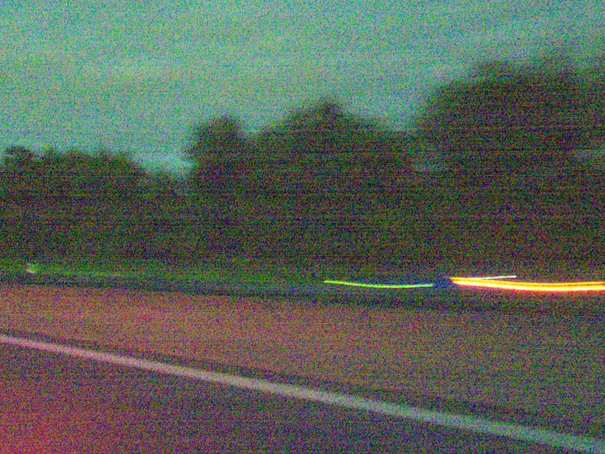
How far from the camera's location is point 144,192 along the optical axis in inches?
1676

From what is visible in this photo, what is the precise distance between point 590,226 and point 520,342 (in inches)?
954

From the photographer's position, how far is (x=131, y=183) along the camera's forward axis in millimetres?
43735

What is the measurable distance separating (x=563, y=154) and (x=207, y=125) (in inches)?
848

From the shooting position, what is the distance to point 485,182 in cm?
3209

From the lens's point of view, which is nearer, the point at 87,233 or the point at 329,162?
the point at 329,162

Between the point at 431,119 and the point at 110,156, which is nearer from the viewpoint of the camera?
the point at 431,119

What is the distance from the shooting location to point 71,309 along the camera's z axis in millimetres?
9035

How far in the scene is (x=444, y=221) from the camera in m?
31.2

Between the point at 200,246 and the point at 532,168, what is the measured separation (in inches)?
815

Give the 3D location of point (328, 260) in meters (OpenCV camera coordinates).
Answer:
(1.38, 1.87, 34.41)

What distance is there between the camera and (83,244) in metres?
47.1

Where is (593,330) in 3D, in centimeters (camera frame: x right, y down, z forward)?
(232, 82, 520)

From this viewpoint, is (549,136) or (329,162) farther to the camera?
(329,162)

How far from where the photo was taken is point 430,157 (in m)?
31.2

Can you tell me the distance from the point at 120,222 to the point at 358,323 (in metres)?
40.5

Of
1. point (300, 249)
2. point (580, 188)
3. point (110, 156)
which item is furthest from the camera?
point (110, 156)

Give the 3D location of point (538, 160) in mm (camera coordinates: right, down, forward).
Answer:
(10595, -2942, 29072)

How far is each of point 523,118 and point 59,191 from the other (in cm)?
3635

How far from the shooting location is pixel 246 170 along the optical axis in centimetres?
4039

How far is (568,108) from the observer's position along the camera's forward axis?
29212 millimetres

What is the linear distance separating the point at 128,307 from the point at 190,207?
3279 cm

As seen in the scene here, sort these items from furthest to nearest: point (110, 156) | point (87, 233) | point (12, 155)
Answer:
point (12, 155)
point (110, 156)
point (87, 233)
